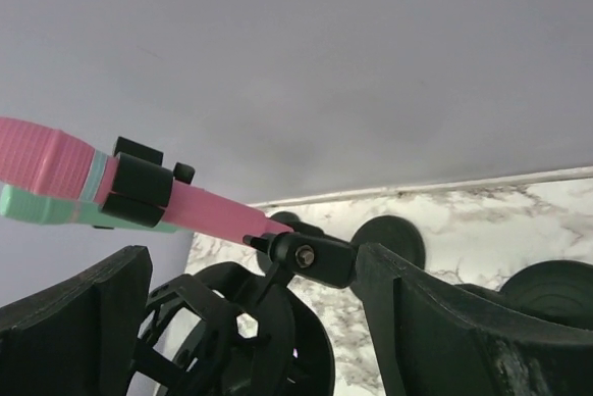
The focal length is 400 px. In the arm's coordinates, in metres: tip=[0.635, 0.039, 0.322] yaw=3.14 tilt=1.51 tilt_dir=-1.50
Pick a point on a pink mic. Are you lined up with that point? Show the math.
Pink mic: at (35, 157)
Spot straight below the gripper: (582, 358)
Offset right in the image: about -0.120 m
Offset up in the image: about 0.089 m
Image right, in the arm's axes = (cos(yaw), sin(yaw)) = (cos(3.14), sin(3.14)) = (-1.000, 0.002)
Image up, in the arm's axes = (-sin(yaw), cos(yaw)) = (-0.002, -1.000)
Move = offset right * image right + offset up * image up = -0.120 * (-1.000, 0.002) + 0.089 * (-0.002, -1.000) = (0.120, -0.089) m
Target = tip + move = (0.635, 0.039) + (0.120, -0.089) = (0.755, -0.050) m
Length of the move = sqrt(0.120^2 + (-0.089)^2) = 0.149 m
Lined up (within 0.02 m)? 0.149 >= 0.02, so no
